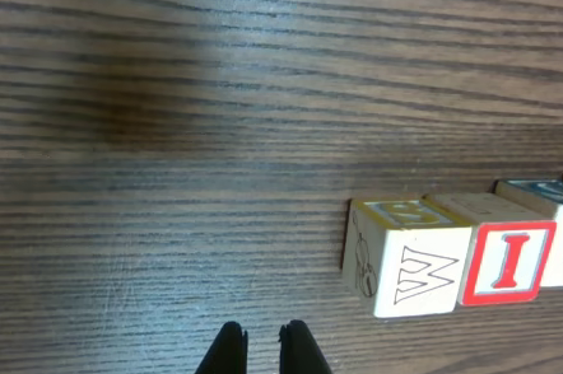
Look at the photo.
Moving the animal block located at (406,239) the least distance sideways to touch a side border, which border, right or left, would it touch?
right
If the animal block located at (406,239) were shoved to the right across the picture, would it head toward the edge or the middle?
the edge
